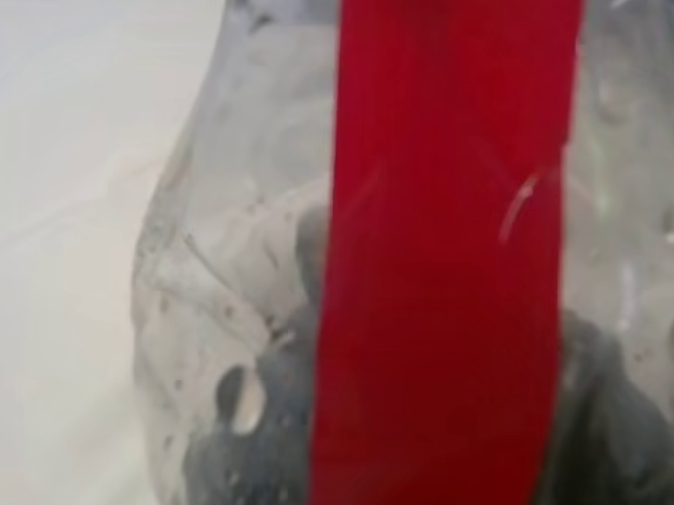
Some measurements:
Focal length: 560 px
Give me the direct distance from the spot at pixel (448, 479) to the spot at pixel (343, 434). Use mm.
25
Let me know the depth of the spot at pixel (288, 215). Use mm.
196
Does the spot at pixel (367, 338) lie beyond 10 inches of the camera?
nope
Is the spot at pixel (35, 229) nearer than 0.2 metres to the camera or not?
nope
